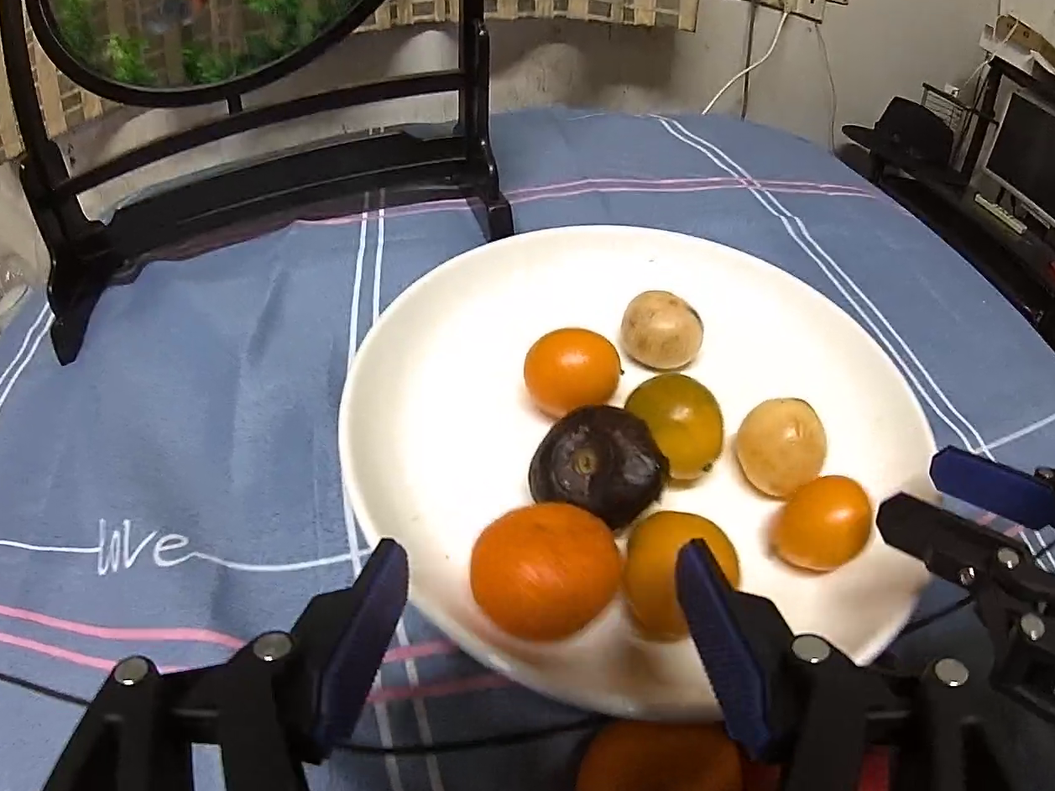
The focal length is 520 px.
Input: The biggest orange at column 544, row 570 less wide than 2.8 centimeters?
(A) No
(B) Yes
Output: A
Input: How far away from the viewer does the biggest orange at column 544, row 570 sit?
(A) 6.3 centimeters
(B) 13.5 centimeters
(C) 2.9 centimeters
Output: B
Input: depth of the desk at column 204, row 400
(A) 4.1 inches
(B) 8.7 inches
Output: B
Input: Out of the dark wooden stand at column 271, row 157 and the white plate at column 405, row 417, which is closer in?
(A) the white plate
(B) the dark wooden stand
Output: A
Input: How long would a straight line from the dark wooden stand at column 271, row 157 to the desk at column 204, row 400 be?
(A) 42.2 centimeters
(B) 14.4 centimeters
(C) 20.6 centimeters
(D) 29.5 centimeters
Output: C
